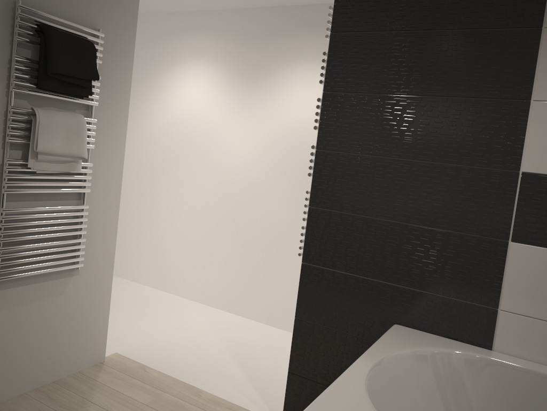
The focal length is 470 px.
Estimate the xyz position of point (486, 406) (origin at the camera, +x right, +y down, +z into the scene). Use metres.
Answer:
(0.82, 0.83, 1.82)

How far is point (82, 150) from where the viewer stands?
2.39 meters

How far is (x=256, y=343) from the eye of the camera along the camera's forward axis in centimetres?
342

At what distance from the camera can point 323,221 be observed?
2283mm

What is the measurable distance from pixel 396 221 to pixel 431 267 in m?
0.25

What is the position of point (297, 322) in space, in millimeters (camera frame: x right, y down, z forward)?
(118, 658, 2356)

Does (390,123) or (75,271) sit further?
(75,271)

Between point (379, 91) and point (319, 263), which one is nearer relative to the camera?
point (379, 91)

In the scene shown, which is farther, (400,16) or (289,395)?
(289,395)

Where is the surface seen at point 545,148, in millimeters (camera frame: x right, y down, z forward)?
(1051, -160, 1828)

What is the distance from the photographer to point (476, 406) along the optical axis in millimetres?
1824

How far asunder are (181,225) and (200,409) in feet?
6.60

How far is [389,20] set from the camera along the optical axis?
2.12 metres

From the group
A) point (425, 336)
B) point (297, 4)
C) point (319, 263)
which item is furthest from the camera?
point (297, 4)

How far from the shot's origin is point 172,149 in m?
4.30

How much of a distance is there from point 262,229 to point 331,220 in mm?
1626

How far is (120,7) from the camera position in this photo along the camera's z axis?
8.56 feet

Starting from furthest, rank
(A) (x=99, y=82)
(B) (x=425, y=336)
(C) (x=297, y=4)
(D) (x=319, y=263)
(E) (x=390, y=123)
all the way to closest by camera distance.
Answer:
(C) (x=297, y=4), (A) (x=99, y=82), (D) (x=319, y=263), (E) (x=390, y=123), (B) (x=425, y=336)

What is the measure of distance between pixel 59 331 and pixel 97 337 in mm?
289

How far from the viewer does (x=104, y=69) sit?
2.58 meters

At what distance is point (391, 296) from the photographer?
83.7 inches

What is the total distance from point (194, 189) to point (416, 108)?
2.51 m

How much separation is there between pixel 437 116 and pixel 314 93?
1684 mm
